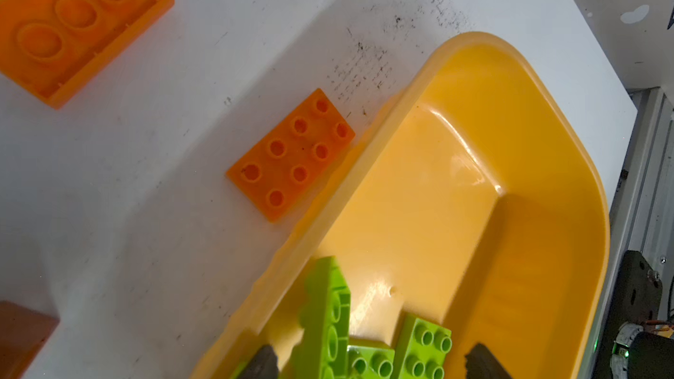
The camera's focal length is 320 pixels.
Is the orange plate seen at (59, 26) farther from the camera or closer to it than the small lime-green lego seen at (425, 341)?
closer
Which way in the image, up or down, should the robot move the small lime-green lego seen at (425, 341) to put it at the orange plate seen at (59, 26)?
up
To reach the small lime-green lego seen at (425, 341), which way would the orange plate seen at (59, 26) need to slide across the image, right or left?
right
